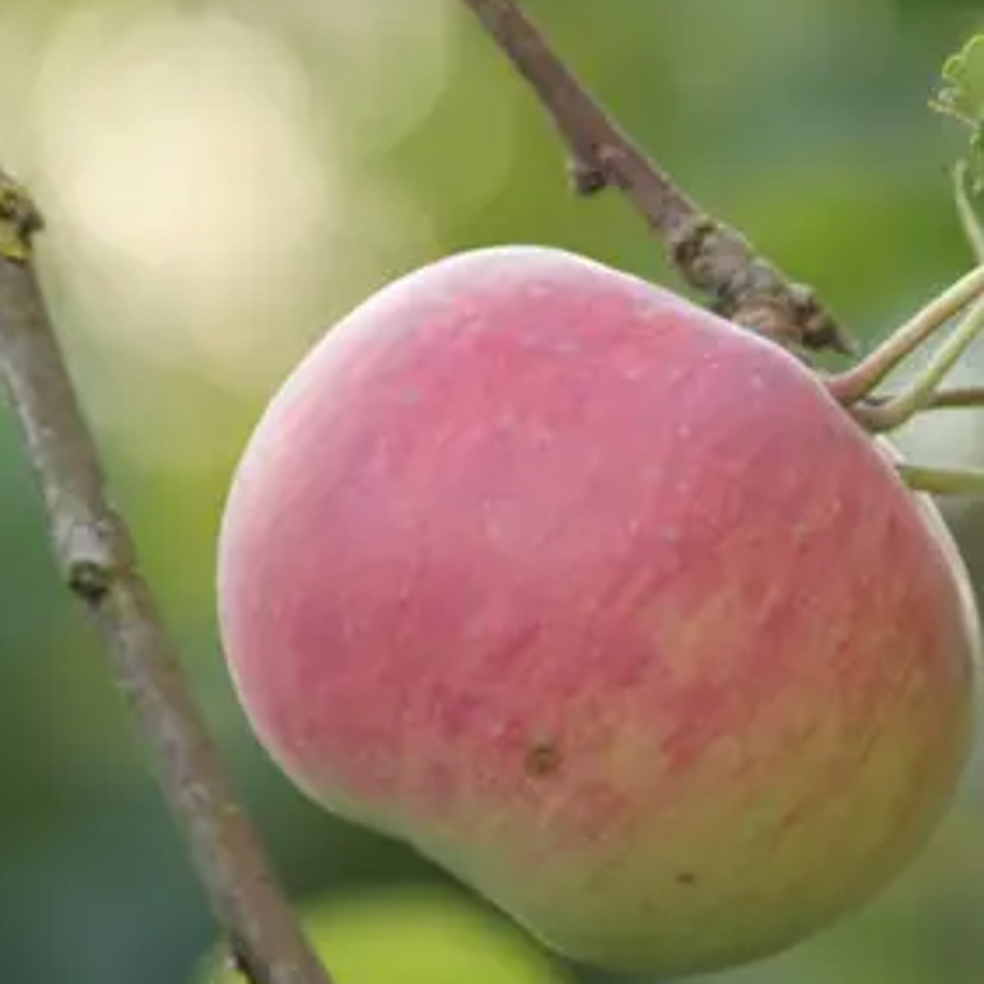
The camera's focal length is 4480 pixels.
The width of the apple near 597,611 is 75 mm.
